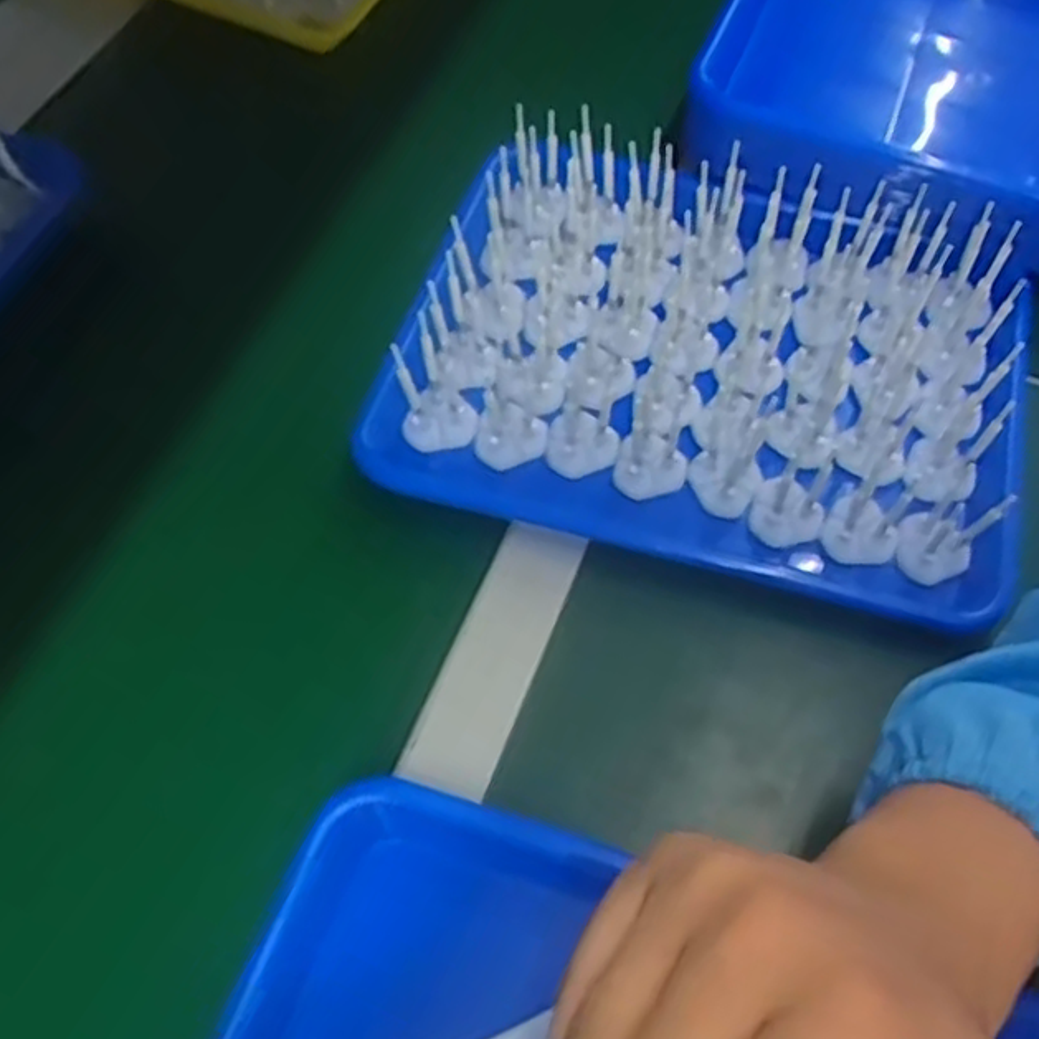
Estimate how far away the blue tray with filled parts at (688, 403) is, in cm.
53.2
